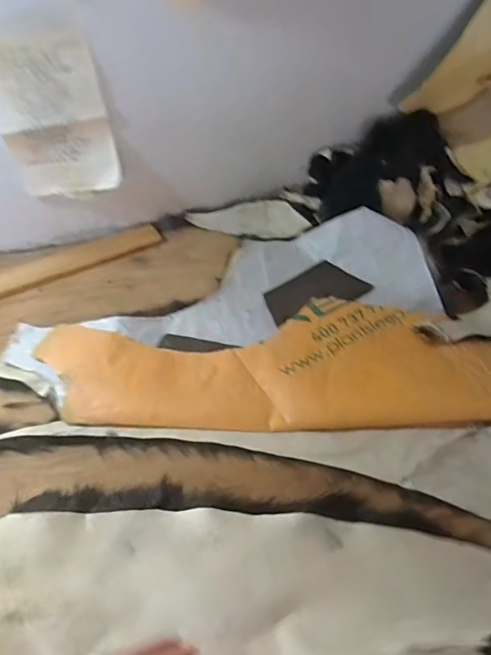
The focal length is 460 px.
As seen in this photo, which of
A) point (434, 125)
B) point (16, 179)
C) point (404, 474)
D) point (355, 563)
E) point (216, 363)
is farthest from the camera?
point (434, 125)

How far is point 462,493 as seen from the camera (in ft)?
1.664

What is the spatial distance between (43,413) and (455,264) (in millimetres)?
655

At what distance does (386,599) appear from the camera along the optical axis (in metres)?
0.434

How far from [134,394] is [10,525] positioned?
0.189 meters

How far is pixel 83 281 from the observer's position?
756mm

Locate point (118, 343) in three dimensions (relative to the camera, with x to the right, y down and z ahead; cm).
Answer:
(-16.4, 2.4, 62.0)

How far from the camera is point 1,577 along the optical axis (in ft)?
1.457

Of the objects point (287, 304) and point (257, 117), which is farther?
point (257, 117)

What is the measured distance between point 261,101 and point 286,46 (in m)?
0.082

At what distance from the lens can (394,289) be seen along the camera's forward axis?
727 millimetres

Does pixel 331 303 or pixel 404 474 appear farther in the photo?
pixel 331 303

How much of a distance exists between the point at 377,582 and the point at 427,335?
1.131 feet

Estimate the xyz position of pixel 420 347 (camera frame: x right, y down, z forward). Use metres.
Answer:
(0.248, 0.029, 0.639)

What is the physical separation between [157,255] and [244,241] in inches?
5.63

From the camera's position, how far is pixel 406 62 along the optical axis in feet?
2.436

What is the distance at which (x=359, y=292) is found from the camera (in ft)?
2.371

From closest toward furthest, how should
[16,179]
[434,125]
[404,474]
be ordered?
[404,474], [16,179], [434,125]

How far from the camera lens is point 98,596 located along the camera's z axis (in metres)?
0.438

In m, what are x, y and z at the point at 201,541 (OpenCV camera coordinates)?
(-0.045, 0.224, 0.468)

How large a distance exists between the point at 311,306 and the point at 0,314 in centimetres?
45.2

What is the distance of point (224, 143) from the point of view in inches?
31.78
